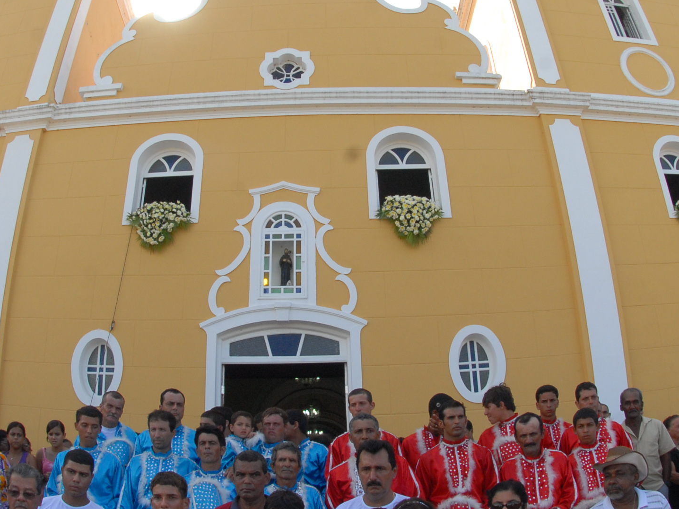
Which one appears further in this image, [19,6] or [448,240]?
[19,6]

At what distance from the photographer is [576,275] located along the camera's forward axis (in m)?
9.66

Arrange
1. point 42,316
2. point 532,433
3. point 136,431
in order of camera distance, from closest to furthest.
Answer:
point 532,433
point 136,431
point 42,316

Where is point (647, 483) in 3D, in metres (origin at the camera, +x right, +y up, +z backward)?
(2.74, -2.03, -5.90)

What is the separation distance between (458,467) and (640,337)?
596 centimetres

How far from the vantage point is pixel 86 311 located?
9.73 m

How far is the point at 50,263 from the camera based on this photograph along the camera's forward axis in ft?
32.8

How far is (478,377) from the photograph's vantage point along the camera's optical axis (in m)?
9.40

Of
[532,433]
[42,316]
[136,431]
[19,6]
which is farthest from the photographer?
[19,6]

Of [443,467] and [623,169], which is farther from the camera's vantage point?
[623,169]

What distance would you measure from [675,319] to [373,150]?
5226 mm

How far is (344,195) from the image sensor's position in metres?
10.0

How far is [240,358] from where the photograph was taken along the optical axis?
9.54 meters

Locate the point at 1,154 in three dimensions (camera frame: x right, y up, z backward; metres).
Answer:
(-5.62, 1.67, -10.75)

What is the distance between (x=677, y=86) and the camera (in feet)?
37.7

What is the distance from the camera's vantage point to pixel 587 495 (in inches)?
199

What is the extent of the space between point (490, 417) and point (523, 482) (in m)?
0.65

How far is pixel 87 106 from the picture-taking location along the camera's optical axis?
10.6 metres

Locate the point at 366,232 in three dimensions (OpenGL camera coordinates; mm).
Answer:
(410, 338, -9849)

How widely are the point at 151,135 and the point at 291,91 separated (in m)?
2.37

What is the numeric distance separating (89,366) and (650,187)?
9.15 meters

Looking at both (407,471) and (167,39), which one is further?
(167,39)

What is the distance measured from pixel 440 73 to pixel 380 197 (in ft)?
7.97
